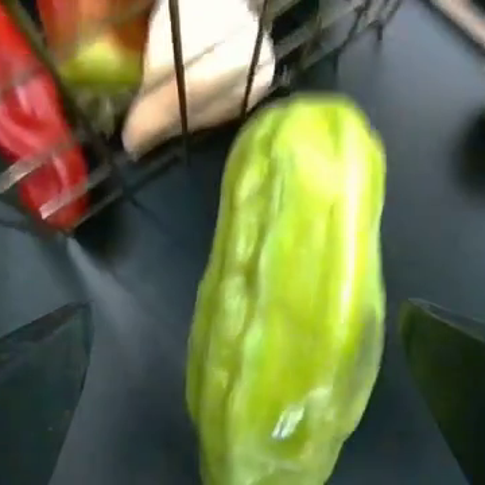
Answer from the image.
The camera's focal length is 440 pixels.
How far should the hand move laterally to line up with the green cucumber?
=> 0.8 centimetres right
